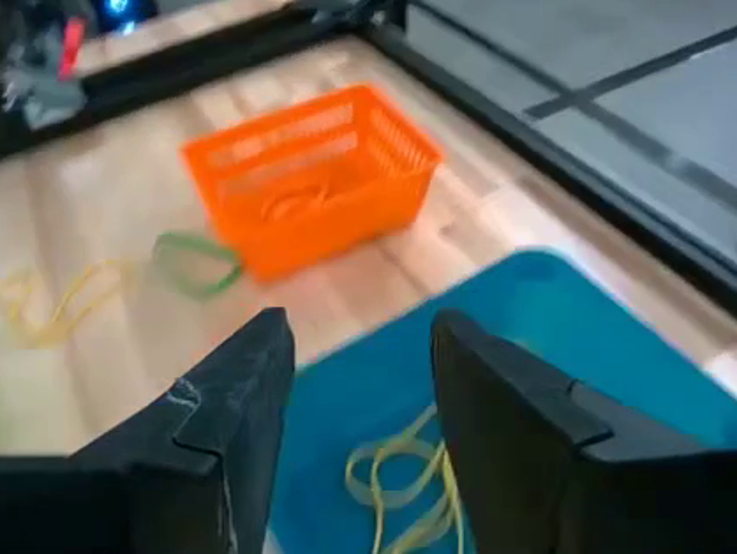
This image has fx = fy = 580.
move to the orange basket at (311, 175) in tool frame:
left 0.014 m, down 0.056 m, forward 0.341 m
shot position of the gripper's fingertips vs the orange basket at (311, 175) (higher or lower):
lower
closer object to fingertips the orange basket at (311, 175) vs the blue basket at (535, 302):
the blue basket
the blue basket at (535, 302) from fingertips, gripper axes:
right 0.105 m, down 0.083 m, forward 0.176 m
